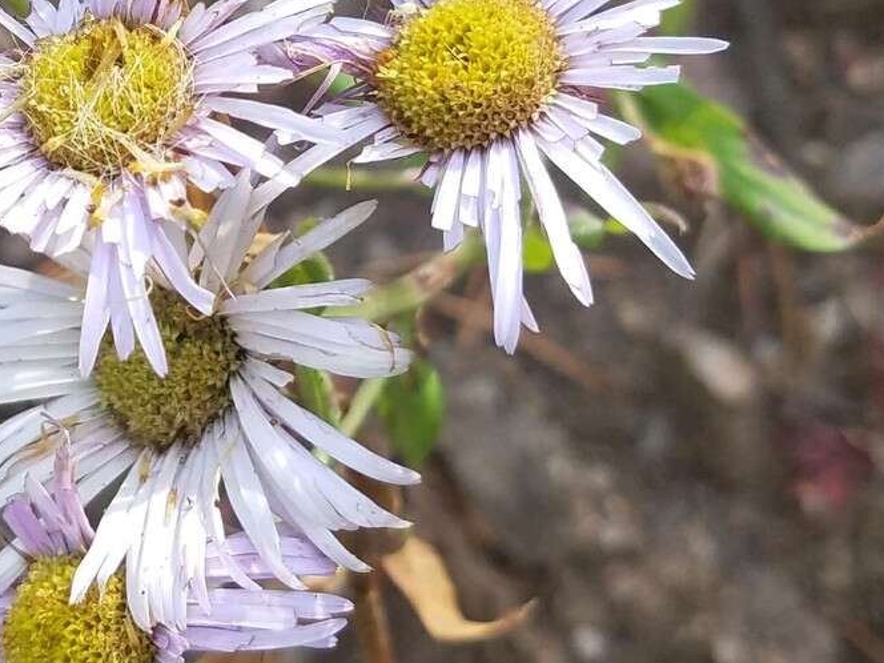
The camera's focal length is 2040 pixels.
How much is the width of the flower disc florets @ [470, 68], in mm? Roughly 13 mm.
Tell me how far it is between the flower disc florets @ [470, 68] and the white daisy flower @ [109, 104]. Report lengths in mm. Roughly 25 mm.
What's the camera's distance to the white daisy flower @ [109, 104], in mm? Roughly 131 mm.
